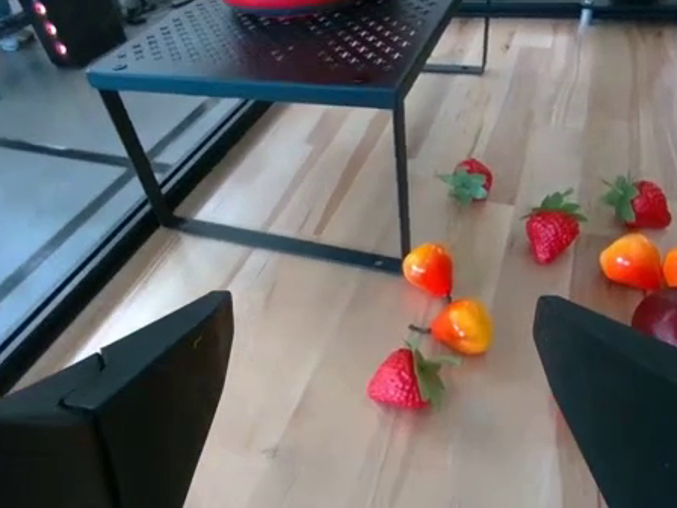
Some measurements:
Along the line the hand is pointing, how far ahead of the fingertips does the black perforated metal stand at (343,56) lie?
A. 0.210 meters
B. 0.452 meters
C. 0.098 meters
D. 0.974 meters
A

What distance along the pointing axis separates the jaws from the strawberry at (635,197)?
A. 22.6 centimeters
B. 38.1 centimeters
A

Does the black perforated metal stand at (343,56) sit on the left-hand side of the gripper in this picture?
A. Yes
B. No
A

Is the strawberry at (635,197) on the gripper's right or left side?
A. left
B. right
B

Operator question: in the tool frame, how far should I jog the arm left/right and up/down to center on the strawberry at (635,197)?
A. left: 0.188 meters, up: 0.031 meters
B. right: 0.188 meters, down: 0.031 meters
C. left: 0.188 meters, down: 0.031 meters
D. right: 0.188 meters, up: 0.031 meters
B

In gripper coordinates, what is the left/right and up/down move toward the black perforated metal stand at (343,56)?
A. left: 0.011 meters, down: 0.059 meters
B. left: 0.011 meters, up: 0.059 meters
B

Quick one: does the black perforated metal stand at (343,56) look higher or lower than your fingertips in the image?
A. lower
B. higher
B

